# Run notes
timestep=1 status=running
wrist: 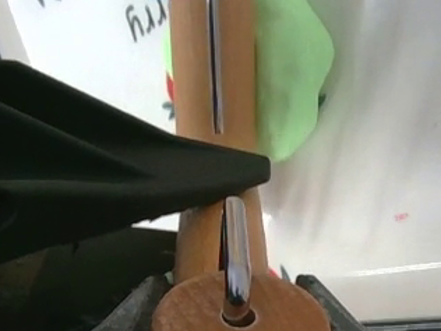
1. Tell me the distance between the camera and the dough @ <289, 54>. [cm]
23.1
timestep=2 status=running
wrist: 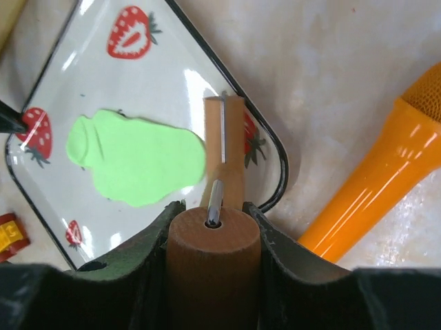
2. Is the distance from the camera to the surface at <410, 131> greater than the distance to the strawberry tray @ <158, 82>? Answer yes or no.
no
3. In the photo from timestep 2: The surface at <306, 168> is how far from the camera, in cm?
24.4
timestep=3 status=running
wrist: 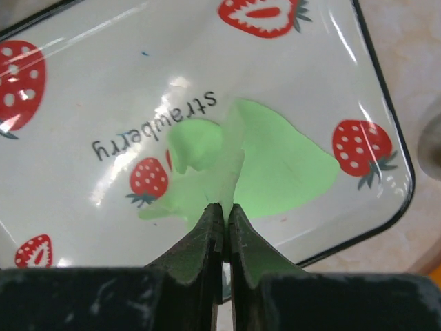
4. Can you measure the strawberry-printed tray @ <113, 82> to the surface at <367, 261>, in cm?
27.3
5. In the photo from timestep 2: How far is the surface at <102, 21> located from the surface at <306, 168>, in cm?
24.8
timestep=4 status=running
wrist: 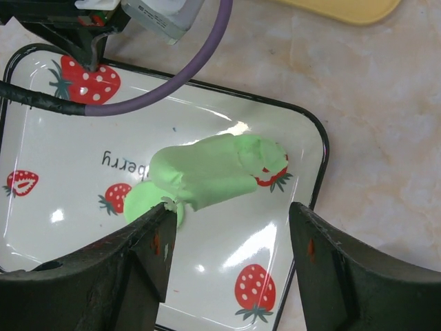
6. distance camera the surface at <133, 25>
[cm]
32.0
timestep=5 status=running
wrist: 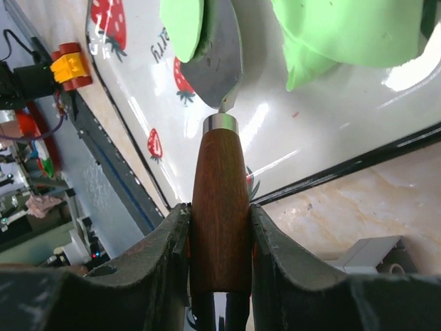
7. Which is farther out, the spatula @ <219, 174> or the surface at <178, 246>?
spatula @ <219, 174>
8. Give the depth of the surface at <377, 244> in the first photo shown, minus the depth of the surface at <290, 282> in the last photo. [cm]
17.7
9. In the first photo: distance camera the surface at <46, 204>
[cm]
12.3
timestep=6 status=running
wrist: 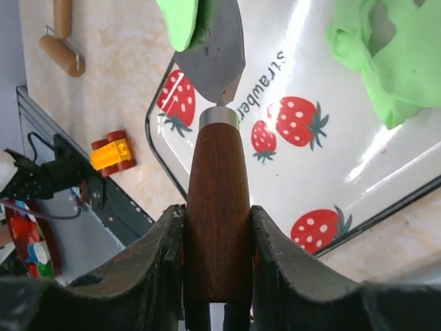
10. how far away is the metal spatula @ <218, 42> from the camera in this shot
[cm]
19.0
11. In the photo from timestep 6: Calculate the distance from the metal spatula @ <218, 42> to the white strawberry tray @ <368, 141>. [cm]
15.7
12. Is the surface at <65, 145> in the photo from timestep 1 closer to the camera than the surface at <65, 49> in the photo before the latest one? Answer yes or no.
yes
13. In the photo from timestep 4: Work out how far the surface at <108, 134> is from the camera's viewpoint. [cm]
33.2
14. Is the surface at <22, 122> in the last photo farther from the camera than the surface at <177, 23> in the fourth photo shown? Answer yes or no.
yes
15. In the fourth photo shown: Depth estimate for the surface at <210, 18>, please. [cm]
30.2
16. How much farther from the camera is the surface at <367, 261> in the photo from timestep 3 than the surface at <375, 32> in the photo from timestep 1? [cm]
5.8
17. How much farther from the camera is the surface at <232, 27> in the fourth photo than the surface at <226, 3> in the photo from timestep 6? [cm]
12.0
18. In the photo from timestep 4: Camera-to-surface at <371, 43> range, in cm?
27.3
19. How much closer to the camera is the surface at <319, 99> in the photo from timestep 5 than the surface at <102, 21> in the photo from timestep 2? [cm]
13.0
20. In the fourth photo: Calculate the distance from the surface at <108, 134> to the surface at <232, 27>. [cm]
17.3
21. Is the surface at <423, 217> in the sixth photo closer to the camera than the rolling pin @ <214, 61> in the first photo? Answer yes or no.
no
